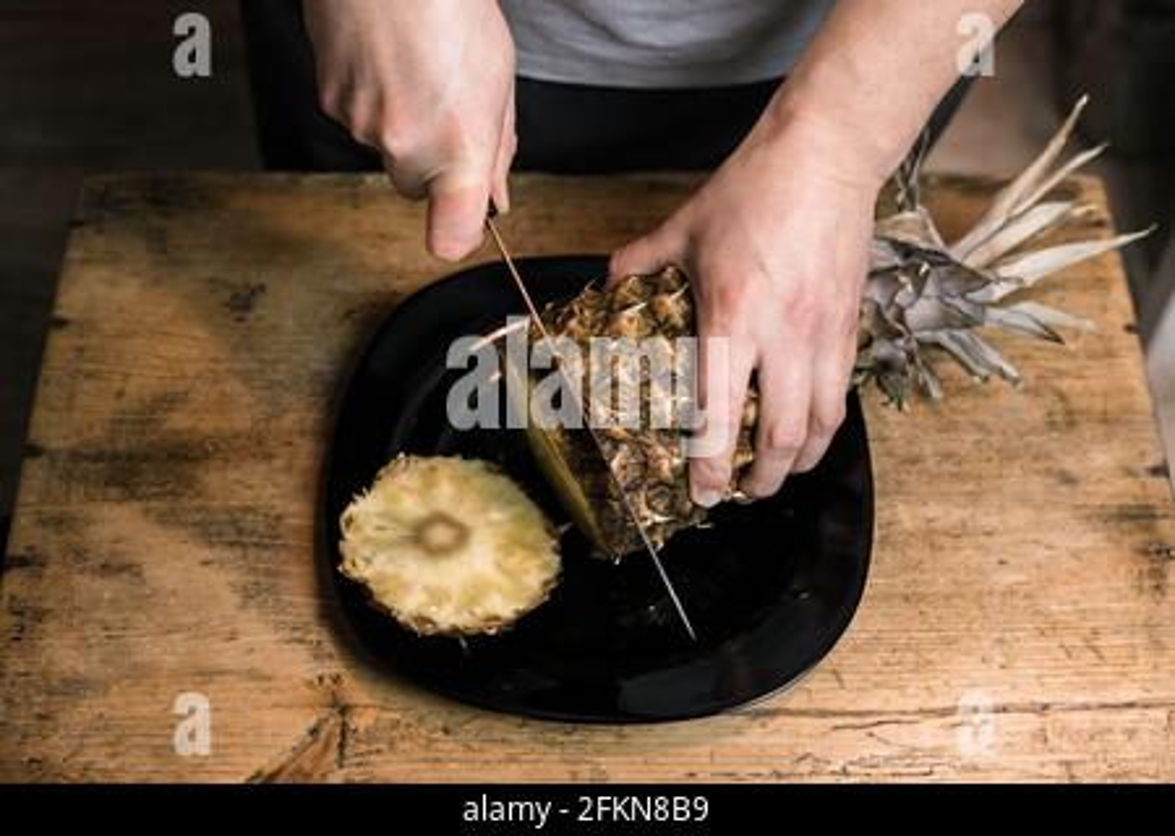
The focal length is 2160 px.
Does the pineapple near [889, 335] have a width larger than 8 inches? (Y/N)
N.

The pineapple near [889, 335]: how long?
11.0 inches.

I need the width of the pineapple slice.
4.0 inches.

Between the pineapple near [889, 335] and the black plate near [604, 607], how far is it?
7.4 inches.

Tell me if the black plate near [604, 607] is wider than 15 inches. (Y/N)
N.

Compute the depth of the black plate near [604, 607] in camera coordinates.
39.3 inches.

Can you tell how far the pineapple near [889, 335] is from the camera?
40.5 inches.

